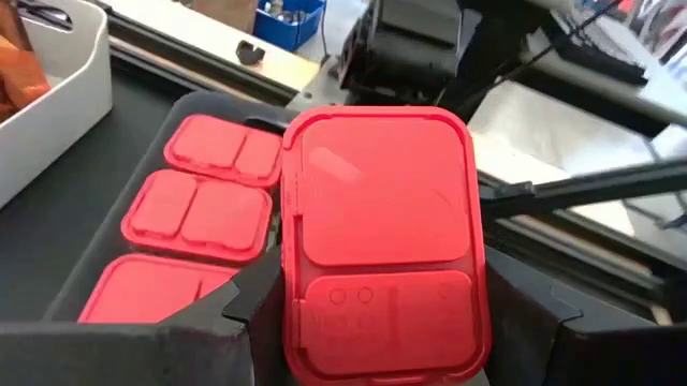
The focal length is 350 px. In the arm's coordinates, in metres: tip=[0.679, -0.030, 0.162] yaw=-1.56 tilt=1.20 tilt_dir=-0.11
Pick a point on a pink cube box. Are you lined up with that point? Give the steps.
Pink cube box: pixel (375, 241)
Where the gripper would land, going straight down: (378, 257)
Offset right in the picture ≈ -0.011 m
Offset up in the picture ≈ -0.017 m (measured parallel to the ground, though from here the point appears above the landing spot)
Picture right, in the arm's axes = (cos(yaw), sin(yaw)) = (cos(-1.56), sin(-1.56)) = (0.011, -1.000)
Picture up, in the arm's axes = (-sin(yaw), cos(yaw)) = (1.000, 0.011)
Move = offset right * picture right + offset up * picture up = -0.011 * (0.011, -1.000) + (-0.017) * (1.000, 0.011) = (-0.017, 0.011) m
Goal = tip + move = (0.679, -0.030) + (-0.017, 0.011) = (0.662, -0.019) m
Distance to move = sqrt((-0.017)^2 + 0.011^2) = 0.02025 m
Lined up (within 0.02 m)? 0.02025 >= 0.02, so no
